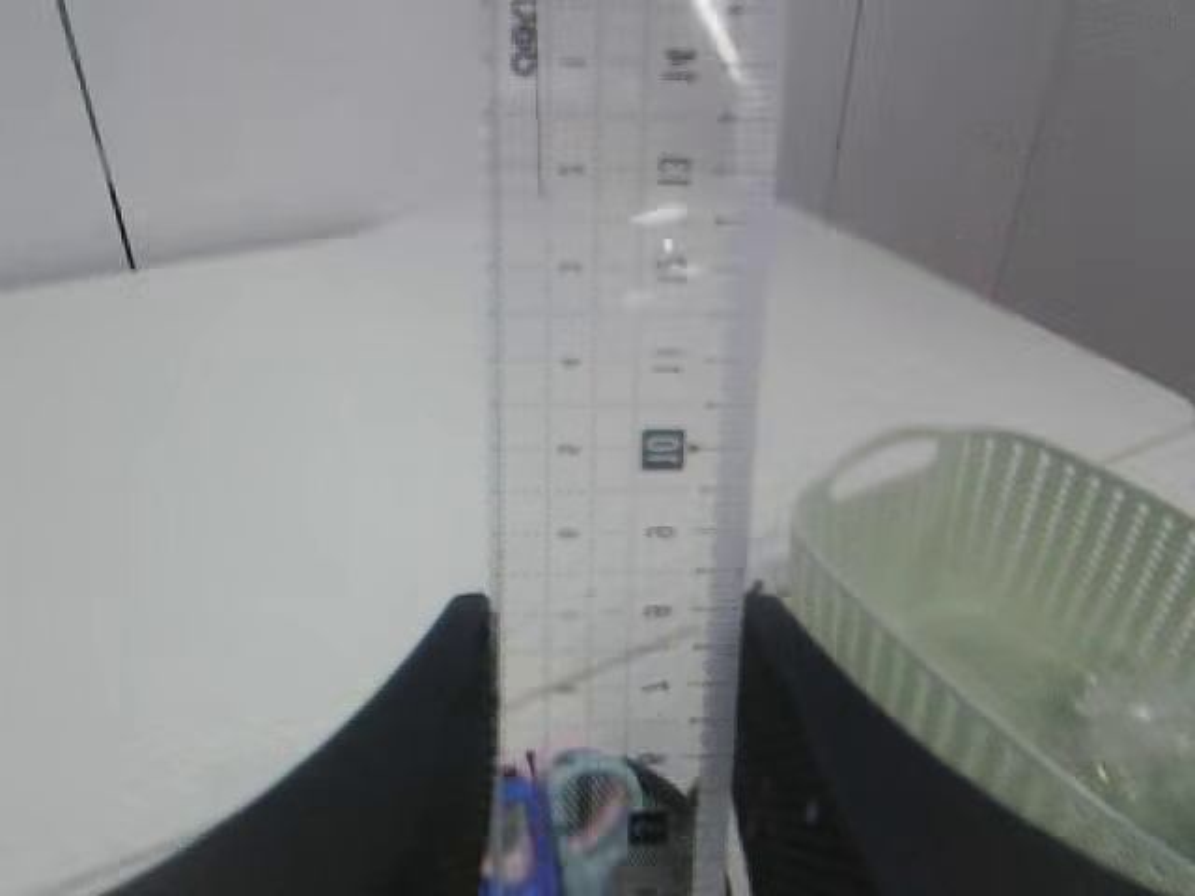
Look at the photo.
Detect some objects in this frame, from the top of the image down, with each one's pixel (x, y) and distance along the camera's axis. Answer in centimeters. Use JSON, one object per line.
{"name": "light green plastic basket", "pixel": [1022, 609], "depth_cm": 44.8}
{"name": "clear plastic bag", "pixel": [1138, 751], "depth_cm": 38.7}

